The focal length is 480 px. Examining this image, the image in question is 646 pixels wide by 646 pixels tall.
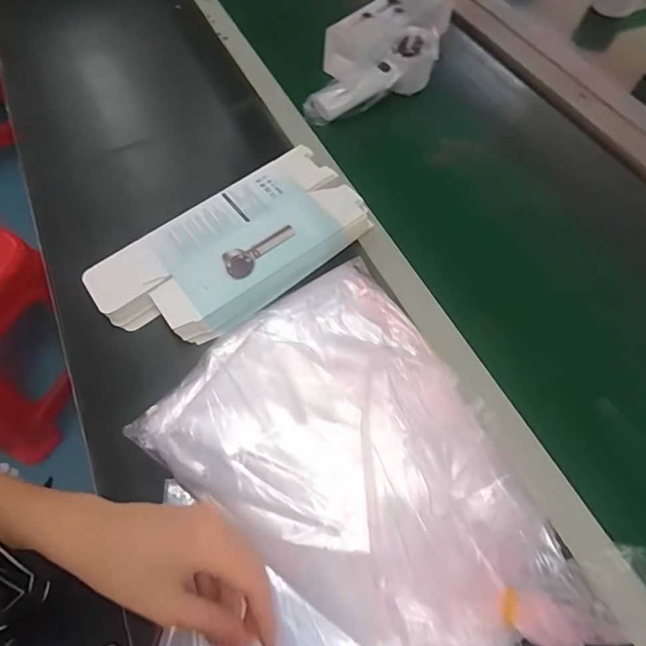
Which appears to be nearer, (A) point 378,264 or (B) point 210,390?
(B) point 210,390

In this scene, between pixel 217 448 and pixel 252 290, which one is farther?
pixel 252 290

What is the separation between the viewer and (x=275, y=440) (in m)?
0.377

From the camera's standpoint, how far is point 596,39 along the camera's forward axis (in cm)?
74.9

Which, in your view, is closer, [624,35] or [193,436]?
[193,436]

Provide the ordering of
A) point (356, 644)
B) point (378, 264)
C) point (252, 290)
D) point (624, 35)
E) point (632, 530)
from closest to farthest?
point (356, 644) < point (252, 290) < point (378, 264) < point (624, 35) < point (632, 530)

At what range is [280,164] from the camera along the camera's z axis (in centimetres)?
49.3

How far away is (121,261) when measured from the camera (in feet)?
1.440

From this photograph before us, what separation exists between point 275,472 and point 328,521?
5.0cm

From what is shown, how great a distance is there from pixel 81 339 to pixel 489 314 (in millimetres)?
709

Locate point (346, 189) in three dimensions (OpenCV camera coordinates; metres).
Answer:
(0.022, -0.138, 0.483)

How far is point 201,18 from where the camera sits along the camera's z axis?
0.659 m

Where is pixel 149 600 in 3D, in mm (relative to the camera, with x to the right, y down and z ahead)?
(-105, 165, 290)

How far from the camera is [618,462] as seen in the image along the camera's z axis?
88.2cm

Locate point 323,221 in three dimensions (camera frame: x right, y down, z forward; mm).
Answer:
(-2, -101, 465)

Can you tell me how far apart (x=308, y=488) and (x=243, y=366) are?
0.339ft

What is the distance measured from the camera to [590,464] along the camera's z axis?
90.3cm

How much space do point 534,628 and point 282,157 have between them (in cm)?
43.2

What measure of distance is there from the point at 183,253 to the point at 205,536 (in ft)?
0.848

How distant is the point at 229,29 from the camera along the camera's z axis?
62.8 centimetres

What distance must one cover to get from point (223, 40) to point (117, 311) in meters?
0.444

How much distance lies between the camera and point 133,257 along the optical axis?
0.441 meters

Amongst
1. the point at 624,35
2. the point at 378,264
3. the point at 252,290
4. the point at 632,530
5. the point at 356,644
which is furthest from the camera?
the point at 632,530
